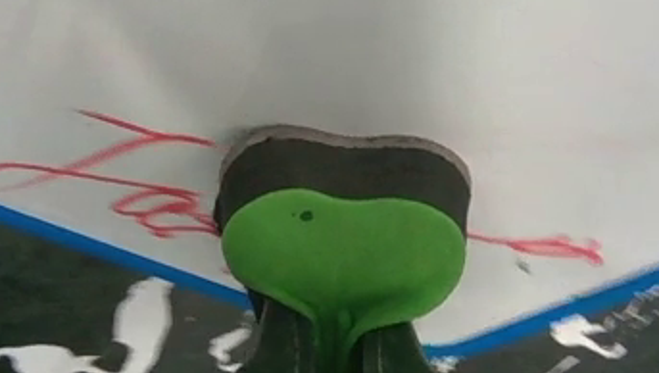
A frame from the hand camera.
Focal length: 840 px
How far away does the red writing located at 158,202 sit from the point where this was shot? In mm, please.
149 millimetres or so.
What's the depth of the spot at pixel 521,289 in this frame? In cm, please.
Looks like 15.3 centimetres.
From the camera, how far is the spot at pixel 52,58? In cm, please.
Roughly 12.4 centimetres.
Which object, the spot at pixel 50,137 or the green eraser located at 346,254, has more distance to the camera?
The spot at pixel 50,137.
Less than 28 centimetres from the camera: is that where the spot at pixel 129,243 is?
Yes
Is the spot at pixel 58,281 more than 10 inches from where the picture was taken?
No
